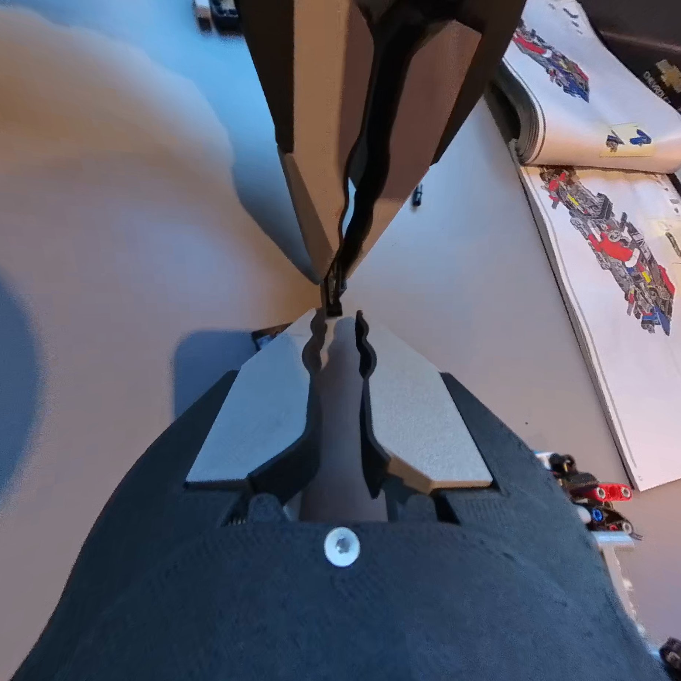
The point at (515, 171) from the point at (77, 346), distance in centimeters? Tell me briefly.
Estimated: 31.5 centimetres.
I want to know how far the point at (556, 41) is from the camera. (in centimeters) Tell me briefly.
Depth: 30.0 centimetres.
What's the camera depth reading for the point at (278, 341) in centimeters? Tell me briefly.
It's about 10.9 centimetres away.
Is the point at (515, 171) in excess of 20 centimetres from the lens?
Yes
